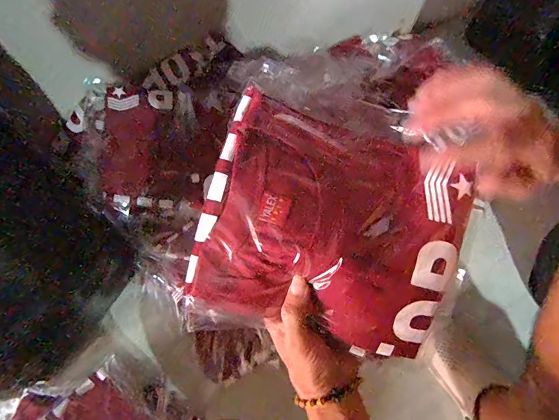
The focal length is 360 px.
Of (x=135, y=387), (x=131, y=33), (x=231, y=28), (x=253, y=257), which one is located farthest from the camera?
(x=231, y=28)

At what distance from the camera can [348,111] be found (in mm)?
809

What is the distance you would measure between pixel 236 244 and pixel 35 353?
47.9cm

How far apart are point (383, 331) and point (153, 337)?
50.6 cm

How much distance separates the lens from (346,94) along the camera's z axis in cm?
79.7

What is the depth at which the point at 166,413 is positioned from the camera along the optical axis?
1.861ft

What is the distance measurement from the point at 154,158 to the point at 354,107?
444mm

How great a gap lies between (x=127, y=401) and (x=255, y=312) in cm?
34.4

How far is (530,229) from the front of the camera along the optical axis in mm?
690

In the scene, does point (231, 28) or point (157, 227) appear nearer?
point (157, 227)

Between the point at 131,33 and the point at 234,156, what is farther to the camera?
the point at 131,33

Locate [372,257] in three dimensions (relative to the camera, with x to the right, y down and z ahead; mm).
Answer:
(81, 41, 318)

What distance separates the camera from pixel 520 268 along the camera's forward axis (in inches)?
28.38

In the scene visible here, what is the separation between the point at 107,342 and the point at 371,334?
1.719 ft

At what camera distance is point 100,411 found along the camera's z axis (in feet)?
1.72

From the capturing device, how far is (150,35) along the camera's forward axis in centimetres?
65.2

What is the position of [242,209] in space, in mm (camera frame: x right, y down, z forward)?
(-31, 0, 305)

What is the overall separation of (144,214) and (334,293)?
1.377 ft

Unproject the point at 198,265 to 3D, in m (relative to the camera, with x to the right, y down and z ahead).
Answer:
(-0.069, 0.047, 0.309)

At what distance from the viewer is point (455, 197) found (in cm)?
32.6

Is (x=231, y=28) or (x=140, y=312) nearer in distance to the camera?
(x=140, y=312)

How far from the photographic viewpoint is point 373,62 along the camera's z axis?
2.851ft

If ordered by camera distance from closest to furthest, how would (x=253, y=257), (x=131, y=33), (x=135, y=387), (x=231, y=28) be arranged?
(x=253, y=257), (x=135, y=387), (x=131, y=33), (x=231, y=28)
